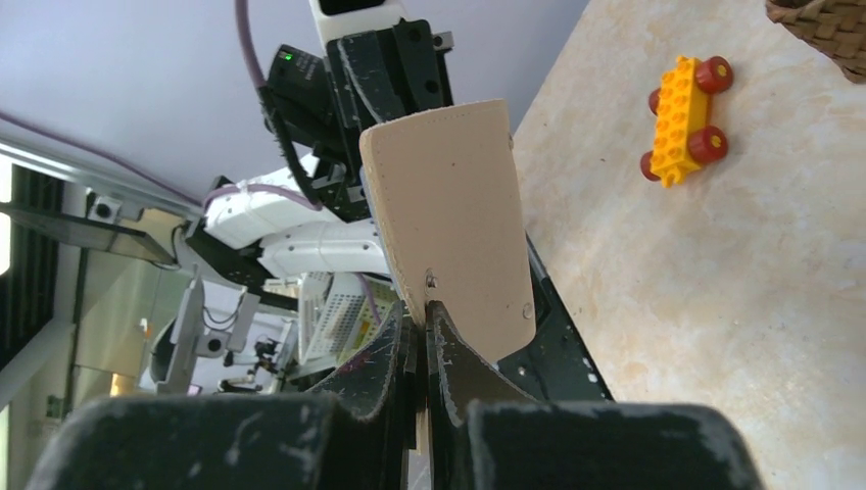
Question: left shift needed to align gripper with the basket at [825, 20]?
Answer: No.

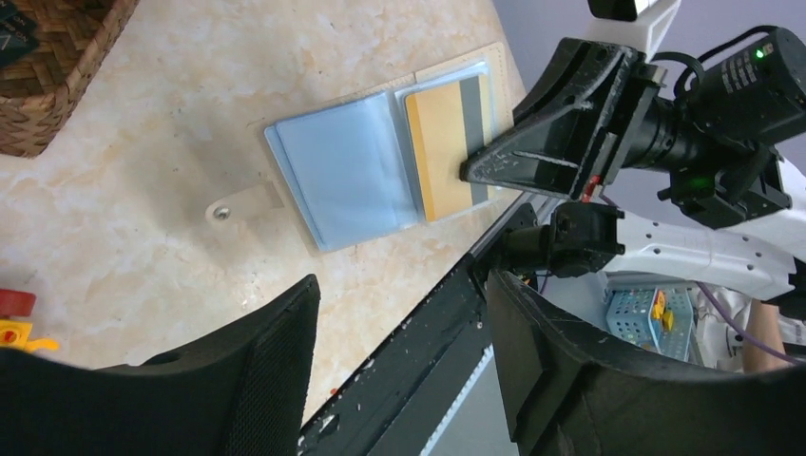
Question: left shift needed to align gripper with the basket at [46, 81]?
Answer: Yes.

